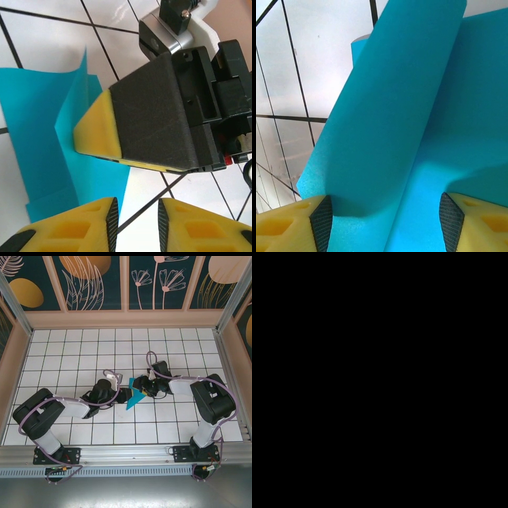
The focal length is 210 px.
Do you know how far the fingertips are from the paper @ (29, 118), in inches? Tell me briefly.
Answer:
4.2 in.
